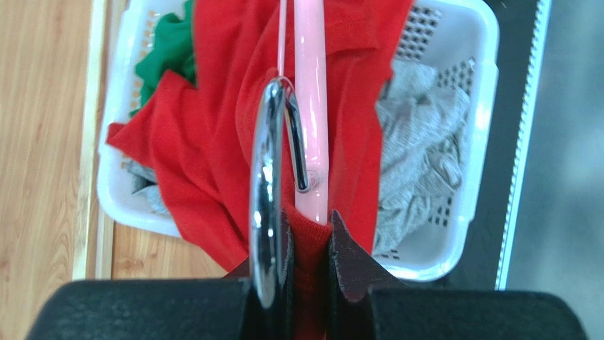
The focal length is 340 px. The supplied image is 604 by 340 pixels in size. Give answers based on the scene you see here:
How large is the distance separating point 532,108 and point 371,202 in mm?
256

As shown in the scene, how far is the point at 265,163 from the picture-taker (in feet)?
0.218

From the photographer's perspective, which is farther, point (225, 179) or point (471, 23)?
point (471, 23)

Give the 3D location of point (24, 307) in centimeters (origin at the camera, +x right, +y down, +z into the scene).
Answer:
(-36.0, 17.8, 44.6)

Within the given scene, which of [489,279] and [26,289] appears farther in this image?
[26,289]

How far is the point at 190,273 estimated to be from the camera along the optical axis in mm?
422

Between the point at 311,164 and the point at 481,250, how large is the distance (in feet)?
1.111

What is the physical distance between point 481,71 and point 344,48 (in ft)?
0.447

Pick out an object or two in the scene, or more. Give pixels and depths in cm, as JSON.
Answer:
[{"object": "t-shirt", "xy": [228, 124], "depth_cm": 27.1}]

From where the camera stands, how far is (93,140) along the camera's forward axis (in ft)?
1.301

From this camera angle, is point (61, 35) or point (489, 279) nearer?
point (489, 279)

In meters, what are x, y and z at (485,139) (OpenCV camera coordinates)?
(0.162, -0.027, 0.290)

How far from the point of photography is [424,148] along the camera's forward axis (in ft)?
0.937

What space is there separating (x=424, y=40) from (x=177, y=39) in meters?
0.249

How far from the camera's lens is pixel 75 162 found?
0.446 metres

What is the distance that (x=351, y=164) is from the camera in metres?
0.259

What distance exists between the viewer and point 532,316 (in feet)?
0.102

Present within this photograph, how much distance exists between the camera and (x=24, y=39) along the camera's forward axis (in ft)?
1.513
